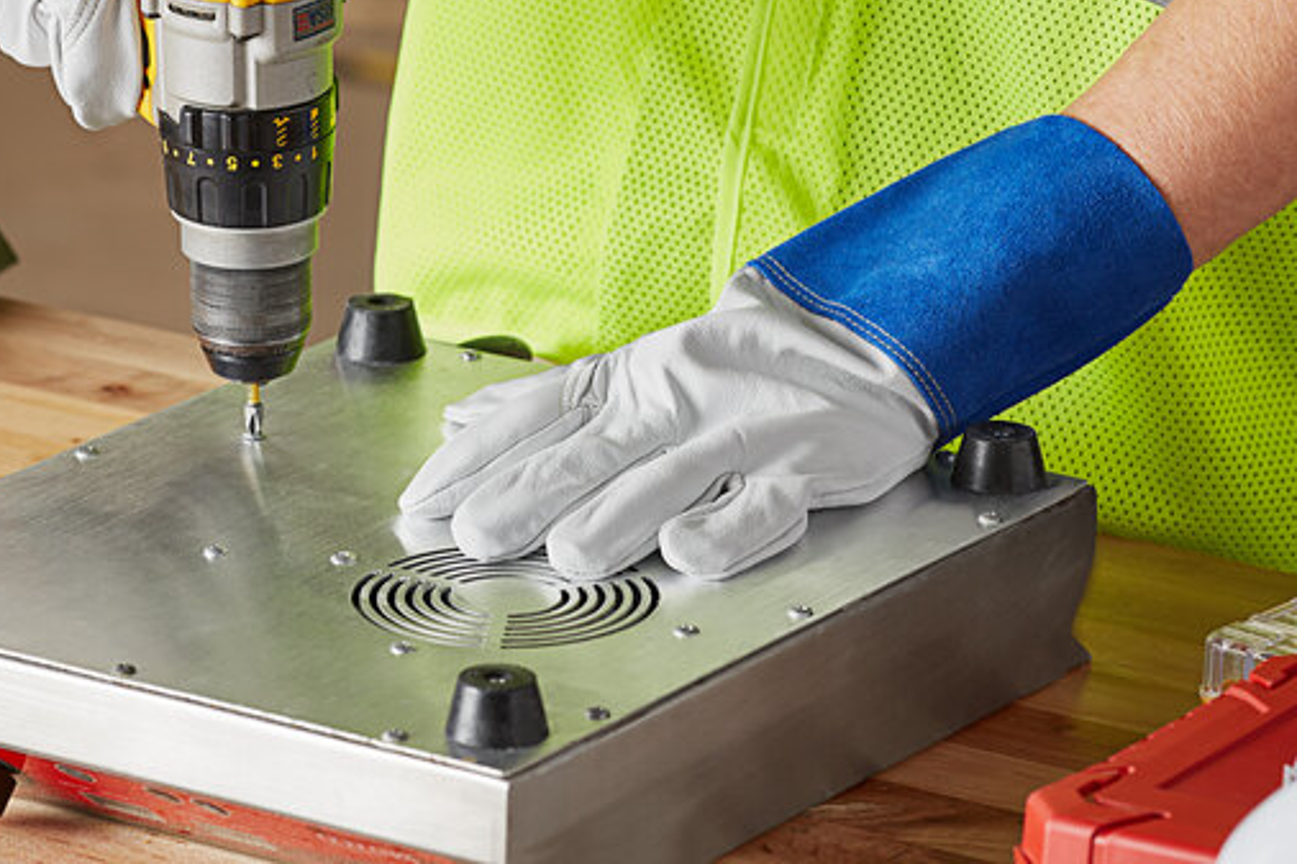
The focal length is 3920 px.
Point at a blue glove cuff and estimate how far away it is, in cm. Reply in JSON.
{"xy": [993, 265], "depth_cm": 144.0}
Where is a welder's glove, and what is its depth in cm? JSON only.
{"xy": [816, 362], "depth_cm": 144.3}
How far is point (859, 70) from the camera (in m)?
1.66
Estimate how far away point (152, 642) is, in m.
1.31
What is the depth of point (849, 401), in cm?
142.1
